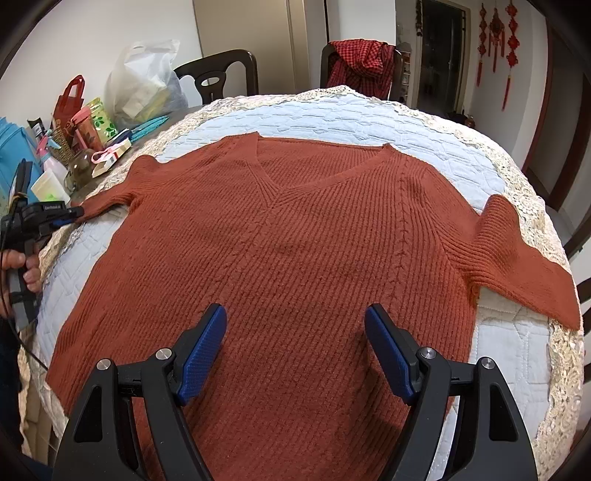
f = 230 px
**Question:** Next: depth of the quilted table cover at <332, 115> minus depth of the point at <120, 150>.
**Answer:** -6.4 centimetres

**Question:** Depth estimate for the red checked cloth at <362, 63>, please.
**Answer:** 63.5 centimetres

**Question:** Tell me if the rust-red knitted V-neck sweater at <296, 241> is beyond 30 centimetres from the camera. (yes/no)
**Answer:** no

